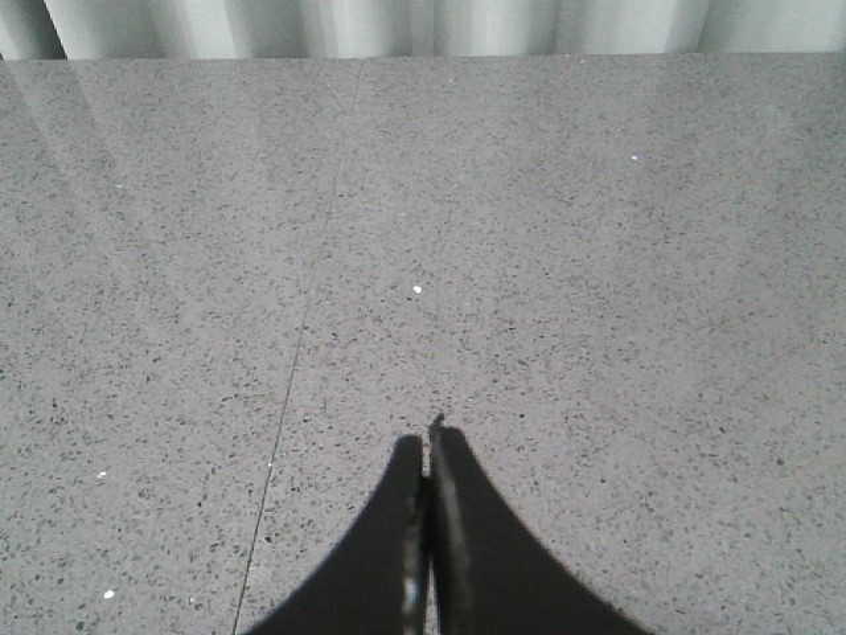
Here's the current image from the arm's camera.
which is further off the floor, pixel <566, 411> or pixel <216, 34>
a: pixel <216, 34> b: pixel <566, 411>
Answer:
a
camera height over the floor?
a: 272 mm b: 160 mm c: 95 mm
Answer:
a
